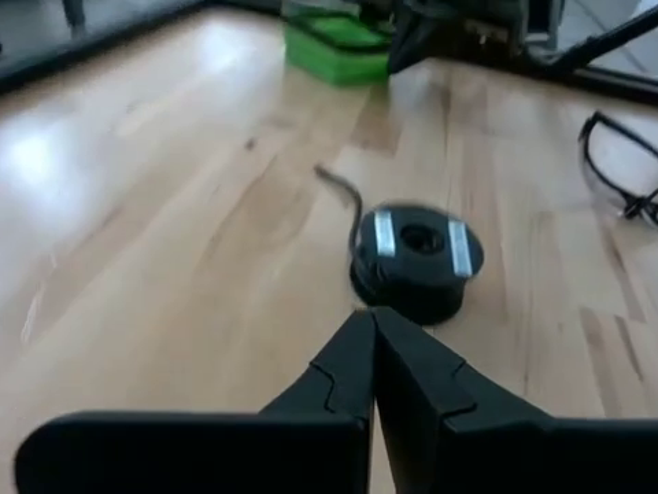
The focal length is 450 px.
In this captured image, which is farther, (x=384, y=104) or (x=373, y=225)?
(x=384, y=104)

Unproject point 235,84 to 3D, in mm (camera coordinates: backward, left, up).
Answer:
(-461, 98, 169)

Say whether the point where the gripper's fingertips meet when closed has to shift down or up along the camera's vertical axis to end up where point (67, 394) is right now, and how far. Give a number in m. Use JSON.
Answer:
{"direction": "down", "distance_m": 0.044}

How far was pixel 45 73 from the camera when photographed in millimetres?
407

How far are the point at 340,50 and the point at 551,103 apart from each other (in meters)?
0.29

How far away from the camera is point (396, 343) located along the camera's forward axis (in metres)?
0.08

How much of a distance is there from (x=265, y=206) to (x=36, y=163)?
0.16 m

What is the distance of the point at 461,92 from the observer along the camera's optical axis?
54.8 centimetres

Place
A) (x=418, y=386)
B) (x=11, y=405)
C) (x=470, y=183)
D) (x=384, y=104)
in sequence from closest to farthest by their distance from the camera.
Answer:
(x=418, y=386)
(x=11, y=405)
(x=470, y=183)
(x=384, y=104)

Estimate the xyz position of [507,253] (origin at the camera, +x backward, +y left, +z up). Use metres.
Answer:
(-0.311, -0.125, -0.004)

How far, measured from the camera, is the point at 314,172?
354 mm

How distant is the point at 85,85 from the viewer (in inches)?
16.07

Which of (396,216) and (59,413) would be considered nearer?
(59,413)

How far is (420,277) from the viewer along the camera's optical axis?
0.755 feet

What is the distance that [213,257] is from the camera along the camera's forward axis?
10.42 inches

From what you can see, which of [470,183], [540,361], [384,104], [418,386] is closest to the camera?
[418,386]

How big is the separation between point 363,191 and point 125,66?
0.30 m

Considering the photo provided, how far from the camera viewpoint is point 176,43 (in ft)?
1.73

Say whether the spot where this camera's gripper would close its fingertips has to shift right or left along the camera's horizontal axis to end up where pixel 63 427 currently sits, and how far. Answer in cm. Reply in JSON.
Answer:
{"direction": "left", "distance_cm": 3.0}

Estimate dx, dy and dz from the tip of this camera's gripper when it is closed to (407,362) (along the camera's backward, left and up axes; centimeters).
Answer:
(3.5, -0.4, 0.1)

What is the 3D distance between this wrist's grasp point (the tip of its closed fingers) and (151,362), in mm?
139

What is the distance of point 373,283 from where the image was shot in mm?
240

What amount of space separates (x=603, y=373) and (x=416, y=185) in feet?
0.61

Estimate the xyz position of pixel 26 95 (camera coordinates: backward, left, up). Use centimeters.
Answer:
(-37.7, 26.0, 13.0)

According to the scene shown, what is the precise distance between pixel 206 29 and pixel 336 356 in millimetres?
619

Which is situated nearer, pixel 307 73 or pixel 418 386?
pixel 418 386

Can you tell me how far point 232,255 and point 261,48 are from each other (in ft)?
1.28
